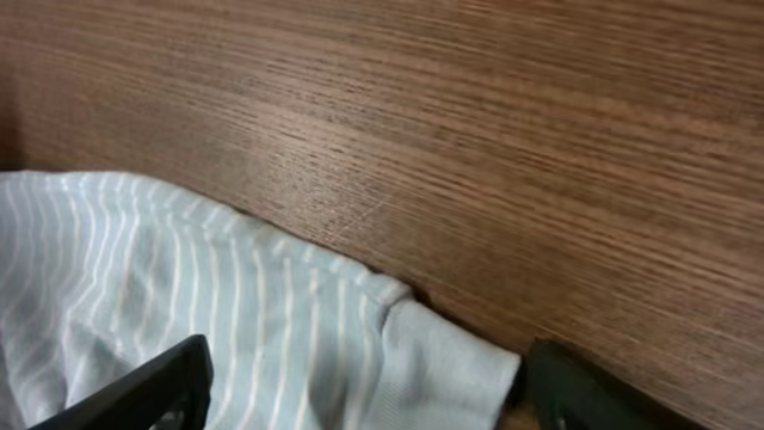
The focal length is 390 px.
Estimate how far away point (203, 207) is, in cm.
13.7
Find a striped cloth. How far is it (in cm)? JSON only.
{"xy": [139, 266], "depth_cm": 14.7}
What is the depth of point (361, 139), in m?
0.12
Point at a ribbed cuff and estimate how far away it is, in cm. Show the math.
Pixel: (447, 376)
Endpoints: (383, 363), (508, 390)
Size in the image = √((508 − 383)² + (390 − 363)²) = 128 px
Physical size ≈ 3.4 cm
Depth = focal length × physical size ÷ size in the image = 390 × 3.4 ÷ 128 = 10.4 cm
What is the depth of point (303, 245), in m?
0.12
